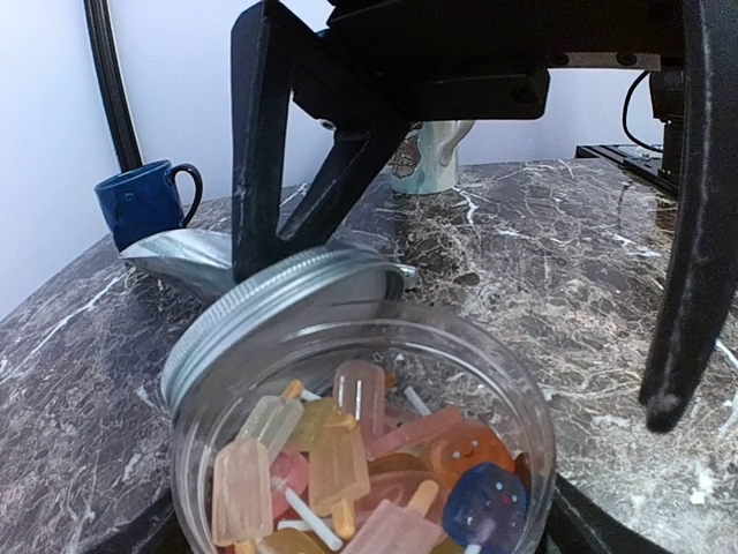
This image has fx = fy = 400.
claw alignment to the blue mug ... 222 mm to the left, 17 mm up
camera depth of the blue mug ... 345 mm
